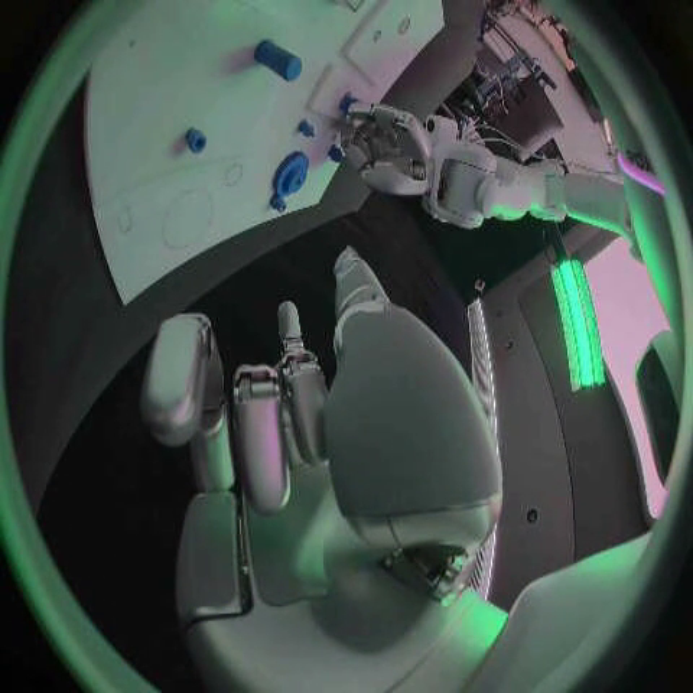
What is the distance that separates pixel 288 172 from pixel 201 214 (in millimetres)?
123

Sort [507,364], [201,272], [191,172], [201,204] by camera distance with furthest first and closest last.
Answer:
[507,364] → [201,272] → [201,204] → [191,172]

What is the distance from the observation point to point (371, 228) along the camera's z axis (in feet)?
4.72

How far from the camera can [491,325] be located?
1.93 meters

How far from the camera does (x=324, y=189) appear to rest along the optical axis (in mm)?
364

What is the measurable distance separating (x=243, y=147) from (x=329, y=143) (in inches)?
6.56

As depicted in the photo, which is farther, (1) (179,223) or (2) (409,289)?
(2) (409,289)

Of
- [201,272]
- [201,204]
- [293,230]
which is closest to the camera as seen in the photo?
[201,204]

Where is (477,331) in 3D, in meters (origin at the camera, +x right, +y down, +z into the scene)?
(1.698, -0.149, 2.075)

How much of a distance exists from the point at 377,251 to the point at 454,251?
159.1 centimetres

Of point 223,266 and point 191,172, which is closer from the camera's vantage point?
point 191,172

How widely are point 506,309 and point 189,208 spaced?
2756 millimetres

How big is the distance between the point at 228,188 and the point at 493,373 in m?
2.20

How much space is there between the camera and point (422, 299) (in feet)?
5.28

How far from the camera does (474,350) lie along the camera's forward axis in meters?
1.96

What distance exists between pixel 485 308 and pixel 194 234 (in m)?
2.93

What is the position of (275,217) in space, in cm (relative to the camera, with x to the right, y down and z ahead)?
(-11.3, -17.8, 29.5)

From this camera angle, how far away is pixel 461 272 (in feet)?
7.62

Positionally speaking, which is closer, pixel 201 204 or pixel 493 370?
pixel 201 204

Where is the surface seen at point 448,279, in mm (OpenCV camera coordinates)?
(1444, -722, 2327)

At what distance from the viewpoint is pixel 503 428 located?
1.21 meters

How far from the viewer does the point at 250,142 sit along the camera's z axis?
5.63 inches

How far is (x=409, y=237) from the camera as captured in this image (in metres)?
1.90
